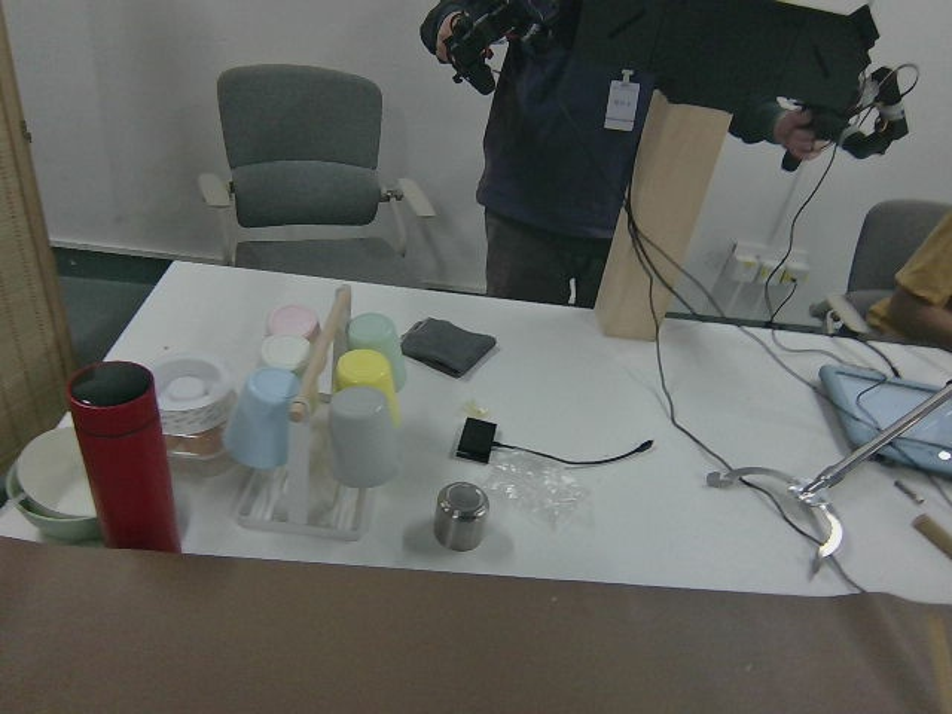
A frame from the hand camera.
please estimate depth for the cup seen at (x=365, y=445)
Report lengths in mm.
Approx. 661 mm.
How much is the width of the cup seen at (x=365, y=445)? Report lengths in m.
Approx. 0.066 m.
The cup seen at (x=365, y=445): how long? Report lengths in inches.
Approx. 4.0 in.
